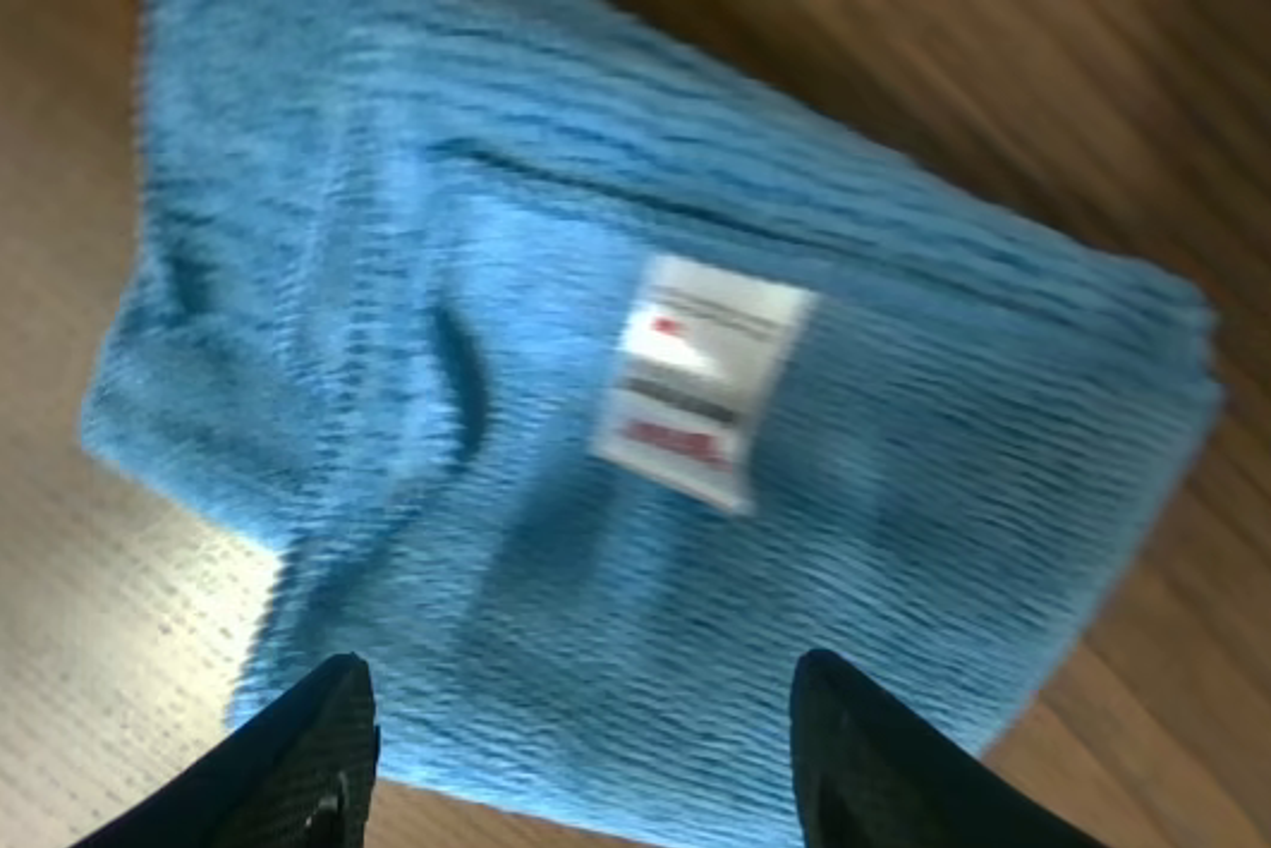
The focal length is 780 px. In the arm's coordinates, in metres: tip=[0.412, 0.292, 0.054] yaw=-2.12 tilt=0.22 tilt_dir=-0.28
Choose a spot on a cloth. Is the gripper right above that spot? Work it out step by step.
Cloth: pixel (597, 659)
Where the gripper would land: (584, 603)
Error right in the image ~ 0.003 m
Error up in the image ~ -0.009 m
Image right, in the arm's axes = (cos(yaw), sin(yaw)) = (cos(-2.12), sin(-2.12)) = (-0.522, -0.853)
Image up, in the arm's axes = (-sin(yaw), cos(yaw)) = (0.853, -0.522)
Move = error right * image right + error up * image up = 0.003 * (-0.522, -0.853) + (-0.009) * (0.853, -0.522) = (-0.009, 0.002) m
Target = tip + move = (0.412, 0.292) + (-0.009, 0.002) = (0.403, 0.294) m
Distance to move = sqrt((-0.009)**2 + 0.002**2) = 0.009 m
Lined up (within 0.02 m)? 0.009 < 0.02, so yes
